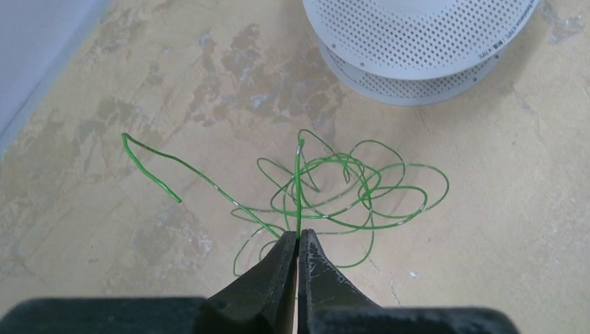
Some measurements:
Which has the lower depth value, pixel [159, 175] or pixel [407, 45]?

Of pixel [159, 175] and pixel [407, 45], the lower depth value goes to pixel [407, 45].

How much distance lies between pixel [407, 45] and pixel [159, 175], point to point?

The estimated distance from pixel [159, 175] to pixel [407, 45] is 286 mm.

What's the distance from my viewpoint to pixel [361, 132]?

From the viewpoint of this photo, pixel [361, 132] is 344 mm away.

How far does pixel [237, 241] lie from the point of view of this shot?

The distance between the lens and pixel [237, 241] is 357 mm.

